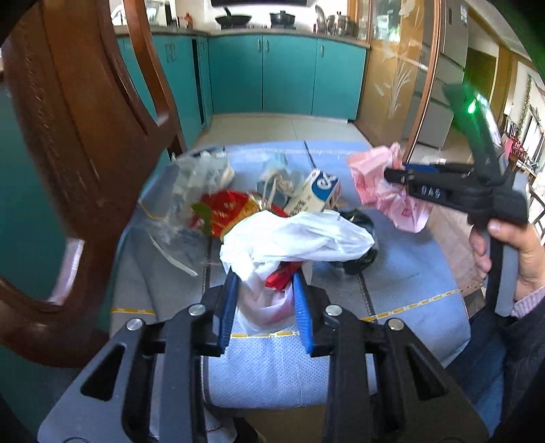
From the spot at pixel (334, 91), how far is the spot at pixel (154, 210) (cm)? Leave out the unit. 175.9
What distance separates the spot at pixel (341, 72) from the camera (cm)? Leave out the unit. 131.8
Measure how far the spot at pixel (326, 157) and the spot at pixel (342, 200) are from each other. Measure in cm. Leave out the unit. 12.3
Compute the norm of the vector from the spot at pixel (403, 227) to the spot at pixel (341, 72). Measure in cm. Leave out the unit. 171.2
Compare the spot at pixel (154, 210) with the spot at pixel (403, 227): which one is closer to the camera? spot at pixel (403, 227)
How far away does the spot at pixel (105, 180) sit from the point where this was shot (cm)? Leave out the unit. 15.7
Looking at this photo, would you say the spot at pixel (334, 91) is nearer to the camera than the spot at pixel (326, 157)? No
